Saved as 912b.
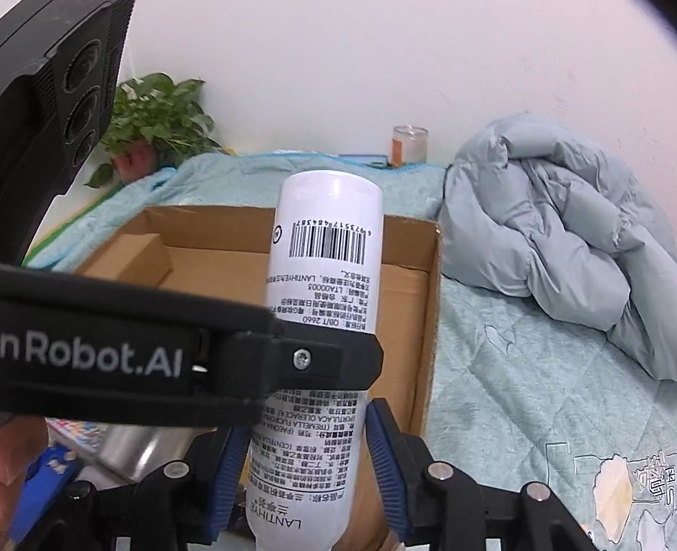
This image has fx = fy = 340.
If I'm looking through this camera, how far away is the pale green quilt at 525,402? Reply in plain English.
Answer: The scene depth at the pale green quilt at 525,402 is 25.8 centimeters.
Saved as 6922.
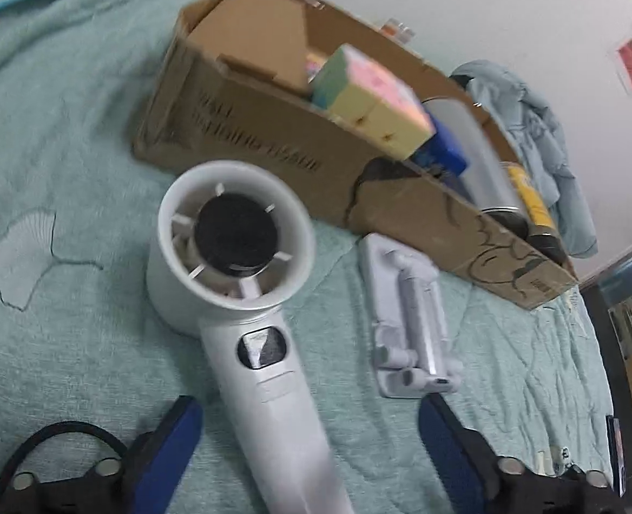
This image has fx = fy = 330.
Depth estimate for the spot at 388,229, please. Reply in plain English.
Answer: Relative to the camera, the spot at 388,229 sits at a depth of 24.0 centimeters.
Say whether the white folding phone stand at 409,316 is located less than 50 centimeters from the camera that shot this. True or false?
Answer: True.
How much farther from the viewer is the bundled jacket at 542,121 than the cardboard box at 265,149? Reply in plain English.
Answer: Along the optical axis, the bundled jacket at 542,121 lies beyond the cardboard box at 265,149 by 41.5 centimeters.
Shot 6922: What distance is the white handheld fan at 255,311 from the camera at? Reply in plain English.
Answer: The camera sees the white handheld fan at 255,311 at a depth of 11.3 centimeters.
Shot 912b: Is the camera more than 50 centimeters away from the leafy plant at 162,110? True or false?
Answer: True.
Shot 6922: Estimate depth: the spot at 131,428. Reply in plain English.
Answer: Along the camera's viewing axis, the spot at 131,428 is 10.5 centimeters out.
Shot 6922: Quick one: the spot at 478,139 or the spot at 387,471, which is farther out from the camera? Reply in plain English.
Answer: Of the spot at 387,471 and the spot at 478,139, the camera is farther from the spot at 478,139.
